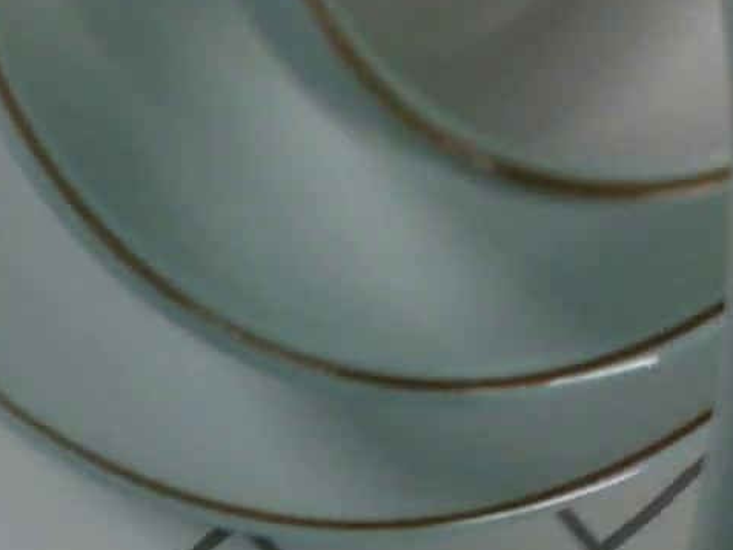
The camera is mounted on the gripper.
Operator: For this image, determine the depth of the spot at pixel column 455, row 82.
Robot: 20.7 cm
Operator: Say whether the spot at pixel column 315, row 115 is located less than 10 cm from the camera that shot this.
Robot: no
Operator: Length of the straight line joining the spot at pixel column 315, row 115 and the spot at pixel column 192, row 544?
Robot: 7.1 cm
